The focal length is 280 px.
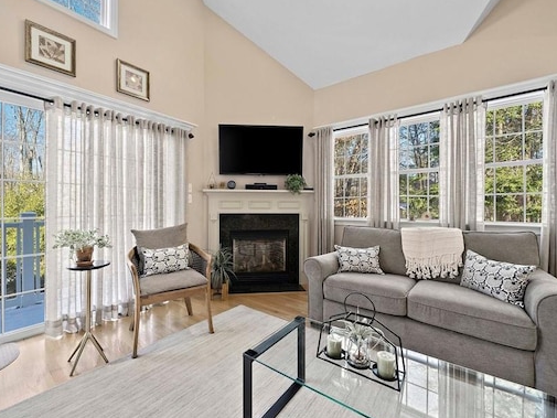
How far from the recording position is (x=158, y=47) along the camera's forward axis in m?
3.30

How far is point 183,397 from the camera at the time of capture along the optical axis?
1742 mm

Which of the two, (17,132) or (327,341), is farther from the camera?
(17,132)

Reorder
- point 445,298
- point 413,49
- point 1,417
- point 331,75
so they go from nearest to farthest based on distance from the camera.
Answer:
point 1,417 → point 445,298 → point 413,49 → point 331,75

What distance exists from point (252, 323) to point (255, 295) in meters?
0.91

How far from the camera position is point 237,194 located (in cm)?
389

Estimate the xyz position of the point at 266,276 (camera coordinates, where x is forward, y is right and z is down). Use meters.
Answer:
(4.00, -0.19, 0.97)

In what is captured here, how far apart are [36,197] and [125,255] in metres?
0.97

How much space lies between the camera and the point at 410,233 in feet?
9.33

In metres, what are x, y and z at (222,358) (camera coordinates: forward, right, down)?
(2.17, -0.45, 1.18)

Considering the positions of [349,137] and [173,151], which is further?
[349,137]

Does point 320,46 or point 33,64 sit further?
point 320,46

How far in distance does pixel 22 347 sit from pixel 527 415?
11.1 feet

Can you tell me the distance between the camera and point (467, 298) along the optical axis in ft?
6.97

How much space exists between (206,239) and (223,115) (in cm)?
183

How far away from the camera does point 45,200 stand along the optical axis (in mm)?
2523

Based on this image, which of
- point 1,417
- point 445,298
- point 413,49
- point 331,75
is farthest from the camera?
point 331,75

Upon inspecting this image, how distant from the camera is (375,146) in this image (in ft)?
12.0

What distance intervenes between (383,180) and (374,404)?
9.30 ft

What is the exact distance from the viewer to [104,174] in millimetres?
2787

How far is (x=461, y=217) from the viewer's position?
3.07 metres

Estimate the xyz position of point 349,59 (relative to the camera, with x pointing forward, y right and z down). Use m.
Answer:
(3.70, 0.94, -2.01)

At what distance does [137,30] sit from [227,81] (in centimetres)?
128
